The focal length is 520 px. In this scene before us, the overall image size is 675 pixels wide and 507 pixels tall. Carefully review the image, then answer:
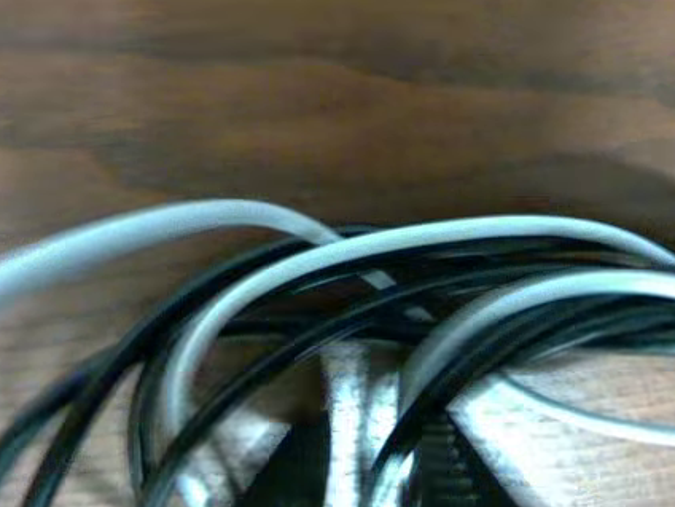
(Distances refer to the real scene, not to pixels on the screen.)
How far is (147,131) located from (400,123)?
0.04 m

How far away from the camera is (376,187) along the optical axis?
0.09m

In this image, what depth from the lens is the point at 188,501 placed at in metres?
0.10

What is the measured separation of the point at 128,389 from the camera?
0.324 feet

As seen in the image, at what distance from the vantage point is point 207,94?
83 mm

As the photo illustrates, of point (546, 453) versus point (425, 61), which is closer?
point (425, 61)

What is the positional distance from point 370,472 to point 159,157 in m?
0.07

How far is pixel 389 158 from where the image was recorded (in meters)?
0.09

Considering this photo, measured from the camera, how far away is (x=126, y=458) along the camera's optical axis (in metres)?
0.10

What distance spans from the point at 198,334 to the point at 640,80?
0.08 meters

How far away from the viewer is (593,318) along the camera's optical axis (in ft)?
0.27

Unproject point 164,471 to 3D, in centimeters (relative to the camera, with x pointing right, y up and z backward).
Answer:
(-3.1, -3.9, -9.5)

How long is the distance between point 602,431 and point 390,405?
0.04 meters

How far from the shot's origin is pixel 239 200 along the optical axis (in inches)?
3.46

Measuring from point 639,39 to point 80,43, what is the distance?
0.284ft

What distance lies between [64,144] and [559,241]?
0.272 ft

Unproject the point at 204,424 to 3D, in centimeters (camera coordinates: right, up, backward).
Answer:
(-2.3, -3.0, -9.3)

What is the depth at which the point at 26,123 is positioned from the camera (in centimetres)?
8.6

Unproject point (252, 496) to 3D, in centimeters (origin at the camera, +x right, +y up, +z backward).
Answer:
(-1.0, -2.9, -6.2)
